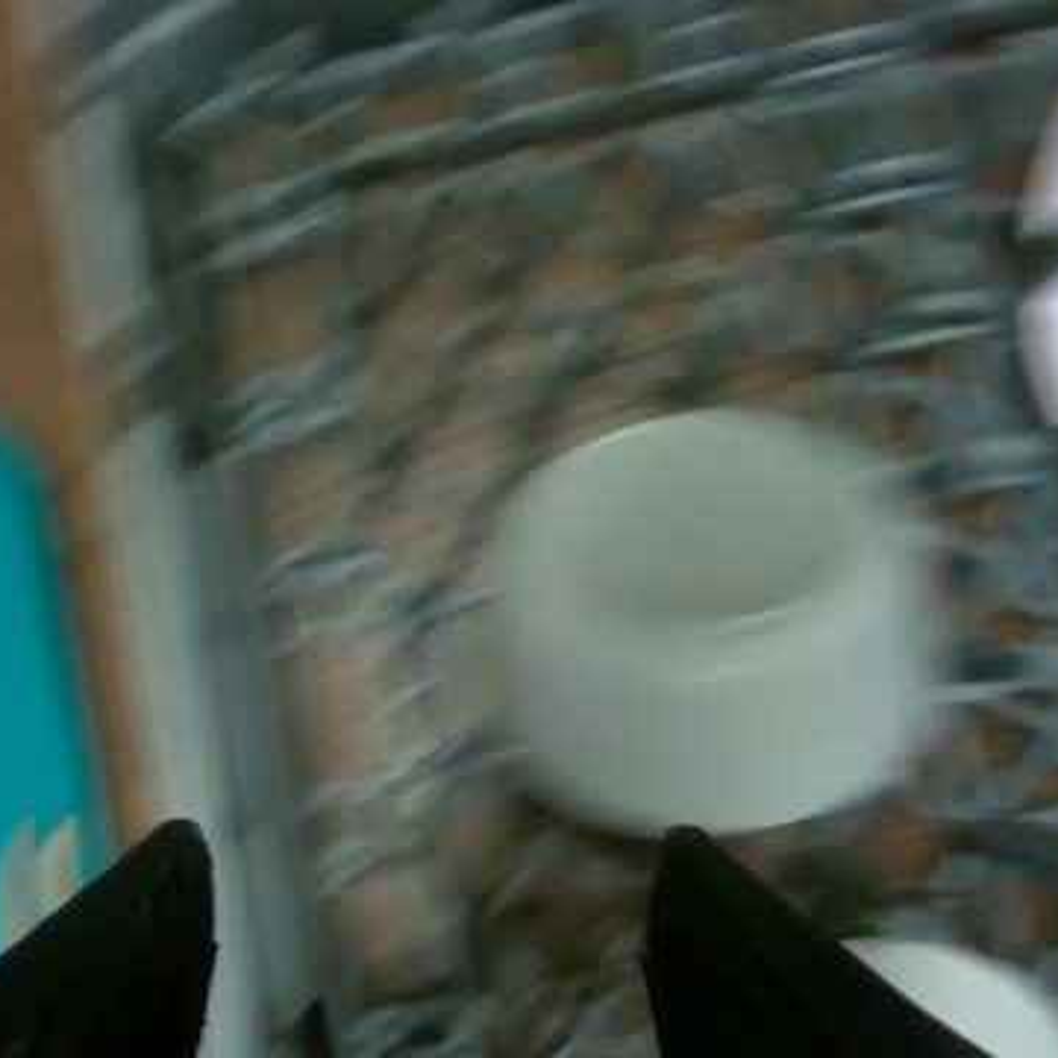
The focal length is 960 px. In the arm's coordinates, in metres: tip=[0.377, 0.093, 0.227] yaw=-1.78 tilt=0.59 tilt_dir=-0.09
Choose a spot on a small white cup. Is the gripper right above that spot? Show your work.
Small white cup: at (718, 621)
Spot straight below the gripper: (481, 740)
Gap right in the picture ≈ 0.053 m
Gap up in the picture ≈ 0.032 m
Picture right, in the arm's axes = (cos(yaw), sin(yaw)) = (cos(-1.78), sin(-1.78)) = (-0.208, -0.978)
Picture up, in the arm's axes = (-sin(yaw), cos(yaw)) = (0.978, -0.208)
Move = gap right × picture right + gap up × picture up = 0.053 × (-0.208, -0.978) + 0.032 × (0.978, -0.208) = (0.020, -0.058) m
New position = tip + move = (0.377, 0.093) + (0.020, -0.058) = (0.397, 0.035) m
Length of the move = √(0.020² + (-0.058)²) = 0.061 m
Lined up (within 0.02 m)? 0.061 ≥ 0.02, so no
